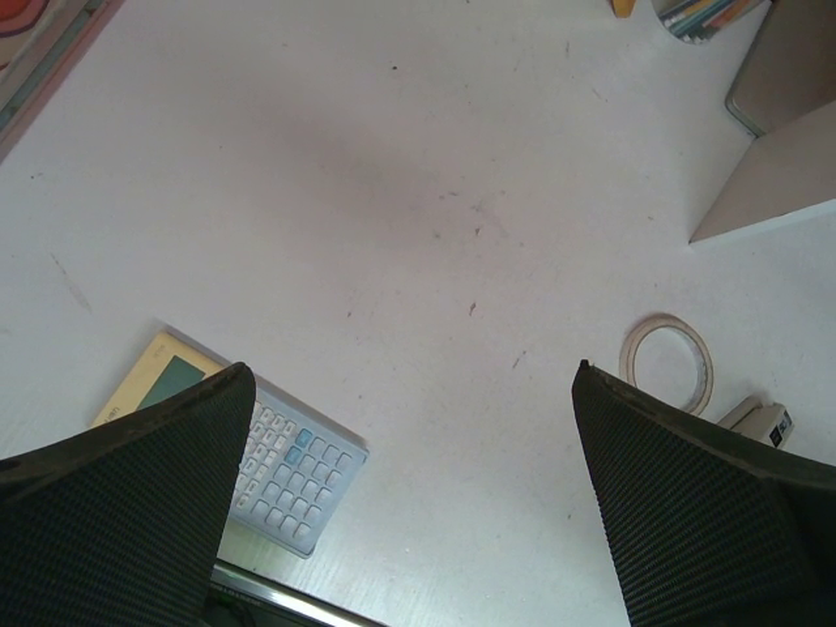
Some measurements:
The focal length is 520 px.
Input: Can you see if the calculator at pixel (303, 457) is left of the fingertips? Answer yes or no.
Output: yes
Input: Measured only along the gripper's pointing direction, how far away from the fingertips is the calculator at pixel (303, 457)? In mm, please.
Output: 65
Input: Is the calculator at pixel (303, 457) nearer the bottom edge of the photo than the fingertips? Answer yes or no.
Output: yes
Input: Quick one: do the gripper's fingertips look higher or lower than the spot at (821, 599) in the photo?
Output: higher
